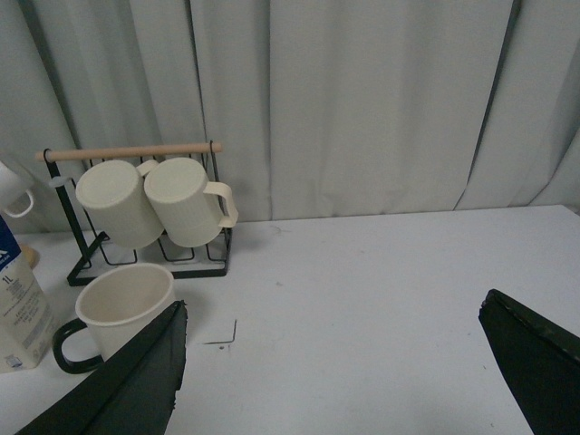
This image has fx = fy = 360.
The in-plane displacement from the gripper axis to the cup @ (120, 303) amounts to 0.201 metres to the left and 0.212 metres down.
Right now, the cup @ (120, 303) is 0.370 metres from the gripper tips.
